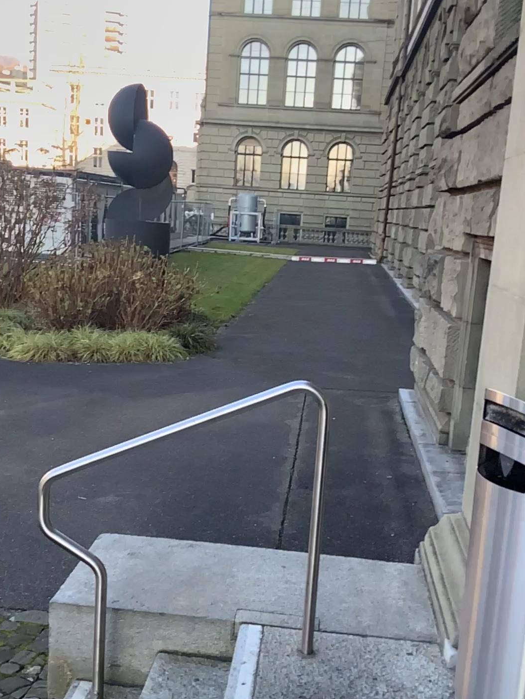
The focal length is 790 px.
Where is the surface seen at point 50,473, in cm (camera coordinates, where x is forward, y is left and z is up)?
(268, 72, -42)

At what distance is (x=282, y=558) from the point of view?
3.54m

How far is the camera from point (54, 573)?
13.5 ft

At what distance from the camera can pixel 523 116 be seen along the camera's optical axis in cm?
272

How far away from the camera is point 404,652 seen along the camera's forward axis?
9.33 feet

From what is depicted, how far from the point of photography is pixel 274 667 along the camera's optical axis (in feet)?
8.87

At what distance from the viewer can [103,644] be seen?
3027 mm

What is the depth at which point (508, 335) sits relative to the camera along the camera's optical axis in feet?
9.21

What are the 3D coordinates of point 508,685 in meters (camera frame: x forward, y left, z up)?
(2.35, -0.73, -1.00)

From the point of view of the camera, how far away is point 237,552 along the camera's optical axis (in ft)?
11.7

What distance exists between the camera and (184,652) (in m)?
3.01
